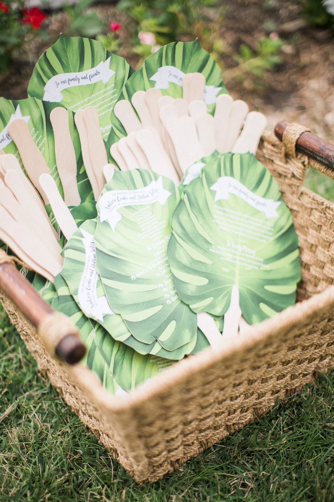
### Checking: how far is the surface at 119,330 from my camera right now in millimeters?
618 mm.

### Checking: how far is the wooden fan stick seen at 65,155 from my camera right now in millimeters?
691 mm.

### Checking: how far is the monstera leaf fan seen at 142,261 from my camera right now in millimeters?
663 mm.

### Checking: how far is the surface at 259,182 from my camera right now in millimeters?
737 mm.

